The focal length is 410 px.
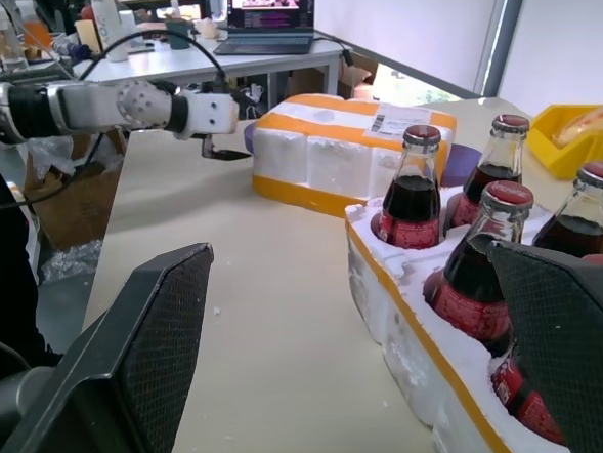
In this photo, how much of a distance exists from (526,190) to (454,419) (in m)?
0.15

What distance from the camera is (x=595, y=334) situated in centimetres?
6.6

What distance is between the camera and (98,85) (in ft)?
1.46

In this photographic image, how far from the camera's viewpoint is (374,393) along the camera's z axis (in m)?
0.34

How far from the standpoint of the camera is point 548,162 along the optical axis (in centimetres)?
61.8

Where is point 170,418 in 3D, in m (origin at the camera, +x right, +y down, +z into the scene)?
(-0.023, 0.034, 0.070)

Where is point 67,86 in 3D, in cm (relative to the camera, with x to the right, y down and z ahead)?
(-25.7, -15.3, 43.3)

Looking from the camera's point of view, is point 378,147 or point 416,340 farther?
point 378,147

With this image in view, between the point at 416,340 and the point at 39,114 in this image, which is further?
the point at 39,114

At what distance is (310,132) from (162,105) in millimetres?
185

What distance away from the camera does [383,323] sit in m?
0.34

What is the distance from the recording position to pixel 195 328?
0.09 meters

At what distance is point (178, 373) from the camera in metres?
0.07

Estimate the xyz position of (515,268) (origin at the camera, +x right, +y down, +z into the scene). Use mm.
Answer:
(49, 10, 93)

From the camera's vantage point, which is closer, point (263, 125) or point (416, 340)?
point (416, 340)

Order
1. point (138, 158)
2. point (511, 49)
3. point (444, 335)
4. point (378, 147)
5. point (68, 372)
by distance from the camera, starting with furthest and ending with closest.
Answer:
point (511, 49)
point (138, 158)
point (378, 147)
point (444, 335)
point (68, 372)

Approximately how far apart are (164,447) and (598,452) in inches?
2.80

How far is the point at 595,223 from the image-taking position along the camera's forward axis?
261 mm

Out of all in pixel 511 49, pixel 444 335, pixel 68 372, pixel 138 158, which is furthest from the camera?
pixel 511 49

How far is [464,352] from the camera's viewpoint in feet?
0.79

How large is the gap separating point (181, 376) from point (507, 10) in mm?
1268

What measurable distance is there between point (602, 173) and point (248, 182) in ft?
1.55

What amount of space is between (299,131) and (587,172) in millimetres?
339
